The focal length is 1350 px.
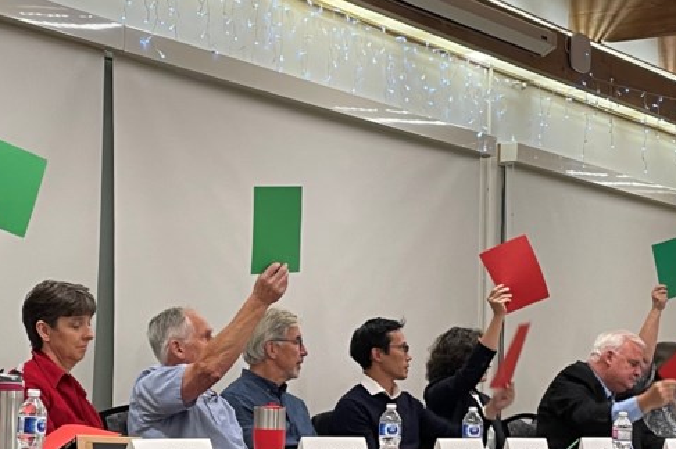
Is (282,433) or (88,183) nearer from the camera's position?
(282,433)

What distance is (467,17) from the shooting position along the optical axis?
6440 mm

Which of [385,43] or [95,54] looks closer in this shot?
[95,54]

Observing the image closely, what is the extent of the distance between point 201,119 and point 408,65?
171 centimetres

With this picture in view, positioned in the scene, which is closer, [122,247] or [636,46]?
[122,247]

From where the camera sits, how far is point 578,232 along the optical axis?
25.9 feet

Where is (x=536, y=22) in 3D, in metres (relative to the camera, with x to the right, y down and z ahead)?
(1.00, -1.02, 7.01)

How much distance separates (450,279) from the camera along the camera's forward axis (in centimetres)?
680

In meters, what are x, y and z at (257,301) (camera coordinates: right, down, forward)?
(-0.18, 0.18, 3.07)

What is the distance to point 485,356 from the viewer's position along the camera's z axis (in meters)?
4.26

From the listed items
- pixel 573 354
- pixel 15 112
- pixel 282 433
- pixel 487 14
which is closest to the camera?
pixel 282 433

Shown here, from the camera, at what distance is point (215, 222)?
5.37m

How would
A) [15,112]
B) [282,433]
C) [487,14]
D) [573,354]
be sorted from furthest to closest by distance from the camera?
[573,354] > [487,14] > [15,112] > [282,433]

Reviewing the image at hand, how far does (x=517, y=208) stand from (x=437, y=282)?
2.71ft

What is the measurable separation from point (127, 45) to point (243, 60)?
2.35 feet

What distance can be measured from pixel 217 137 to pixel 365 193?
3.51 feet

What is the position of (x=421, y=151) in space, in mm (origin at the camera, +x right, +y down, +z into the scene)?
(405, -355, 6685)

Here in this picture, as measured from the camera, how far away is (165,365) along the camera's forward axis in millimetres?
3779

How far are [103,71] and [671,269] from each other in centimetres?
211

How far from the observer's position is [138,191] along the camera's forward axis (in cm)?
501

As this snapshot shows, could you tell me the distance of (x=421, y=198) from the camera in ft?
21.8

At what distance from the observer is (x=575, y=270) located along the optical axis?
309 inches

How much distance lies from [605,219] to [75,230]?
4272 mm
